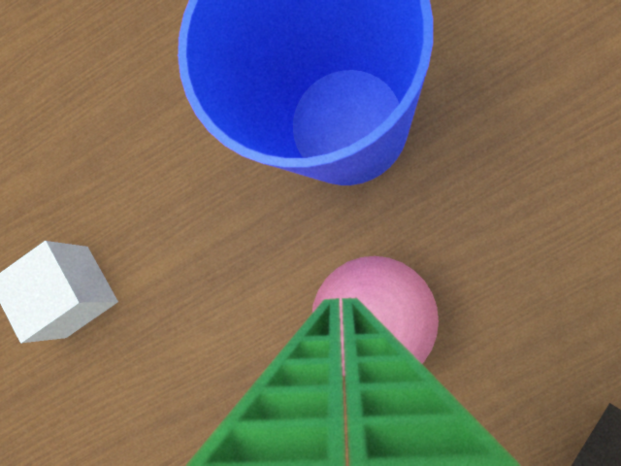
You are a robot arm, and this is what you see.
farther target (the ball at (387, 300), the cup at (308, 80)): the cup
depth at the cube at (52, 291): 29.4 cm
pixel (384, 213) depth estimate: 30.0 cm
depth to pixel (287, 103): 30.1 cm
